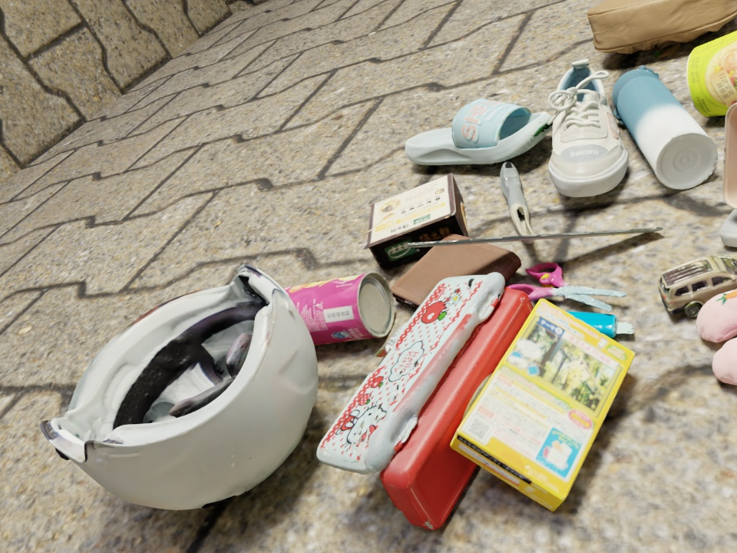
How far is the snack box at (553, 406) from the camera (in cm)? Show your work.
Opposite edges: (593, 327), (502, 481)
Actual size across the view ≈ 13.3 cm
Size in pixels = √((593 − 502)² + (481 − 327)²) = 179 px
Focal length ≈ 700 px
Distance = focal length × actual size ÷ size in pixels = 700 × 13.3 ÷ 179 = 52.0 cm
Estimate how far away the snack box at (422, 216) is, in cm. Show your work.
Opposite edges: (364, 247), (464, 208)
Actual size across the view ≈ 12.9 cm
Size in pixels = √((464 − 364)² + (247 − 208)²) = 107 px
Distance = focal length × actual size ÷ size in pixels = 700 × 12.9 ÷ 107 = 84.4 cm
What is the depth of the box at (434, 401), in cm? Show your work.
Opposite edges: (526, 294), (390, 498)
Actual size across the view ≈ 19.8 cm
Size in pixels = √((526 − 390)² + (498 − 294)²) = 245 px
Distance = focal length × actual size ÷ size in pixels = 700 × 19.8 ÷ 245 = 56.6 cm
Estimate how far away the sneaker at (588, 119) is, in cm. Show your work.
Opposite edges: (573, 62), (605, 193)
Actual size across the view ≈ 15.7 cm
Size in pixels = √((605 − 573)² + (193 − 62)²) = 135 px
Distance = focal length × actual size ÷ size in pixels = 700 × 15.7 ÷ 135 = 81.4 cm
